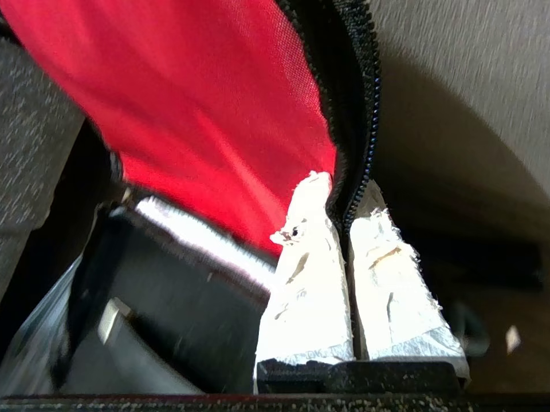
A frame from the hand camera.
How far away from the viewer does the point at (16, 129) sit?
Depth: 52.3 cm.
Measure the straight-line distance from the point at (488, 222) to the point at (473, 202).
~2.0 cm
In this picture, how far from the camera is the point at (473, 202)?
Approximately 26.0 cm.
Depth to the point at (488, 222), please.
Looks like 26.0 cm.
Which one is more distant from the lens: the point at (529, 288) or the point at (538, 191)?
I think the point at (529, 288).
